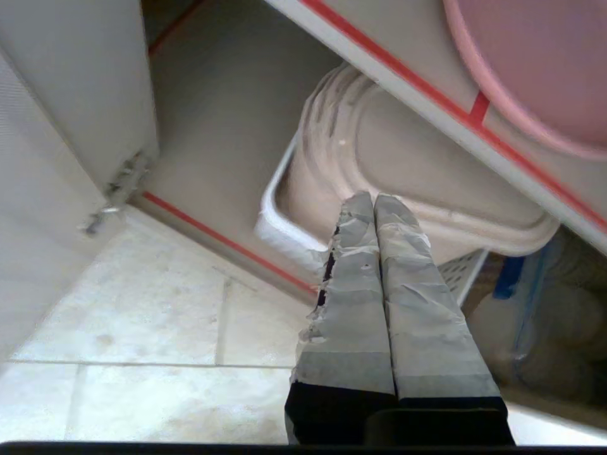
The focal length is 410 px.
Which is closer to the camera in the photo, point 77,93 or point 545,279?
point 77,93

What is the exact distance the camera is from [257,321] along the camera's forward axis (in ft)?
2.217

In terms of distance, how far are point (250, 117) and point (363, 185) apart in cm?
37.4

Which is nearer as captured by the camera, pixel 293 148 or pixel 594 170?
pixel 594 170

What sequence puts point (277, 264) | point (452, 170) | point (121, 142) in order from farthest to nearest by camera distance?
point (277, 264) > point (121, 142) > point (452, 170)

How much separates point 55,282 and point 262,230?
9.92 inches

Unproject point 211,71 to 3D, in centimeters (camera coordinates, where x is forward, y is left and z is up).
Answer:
(65.1, 14.1, 24.2)

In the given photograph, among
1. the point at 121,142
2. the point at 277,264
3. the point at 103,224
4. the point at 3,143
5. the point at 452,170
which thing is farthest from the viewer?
the point at 277,264

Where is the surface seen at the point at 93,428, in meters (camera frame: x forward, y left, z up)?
(0.593, 0.292, -0.281)

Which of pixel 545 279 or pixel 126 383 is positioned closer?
pixel 545 279

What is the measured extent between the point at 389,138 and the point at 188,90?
0.407 m

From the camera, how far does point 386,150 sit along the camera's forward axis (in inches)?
13.28

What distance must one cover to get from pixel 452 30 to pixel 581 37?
12.3 centimetres

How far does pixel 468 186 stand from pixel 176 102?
0.462 m

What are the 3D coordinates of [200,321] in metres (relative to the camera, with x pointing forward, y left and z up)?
(0.653, 0.160, -0.146)

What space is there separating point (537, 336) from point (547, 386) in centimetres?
6.0

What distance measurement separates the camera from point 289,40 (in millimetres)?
696

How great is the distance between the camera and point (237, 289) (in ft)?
2.219

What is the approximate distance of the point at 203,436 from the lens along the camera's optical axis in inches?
24.85

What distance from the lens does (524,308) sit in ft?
1.553

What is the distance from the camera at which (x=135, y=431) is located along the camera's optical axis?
606 mm

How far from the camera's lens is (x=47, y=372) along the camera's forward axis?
0.590 meters

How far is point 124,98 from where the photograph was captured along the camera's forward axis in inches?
14.09
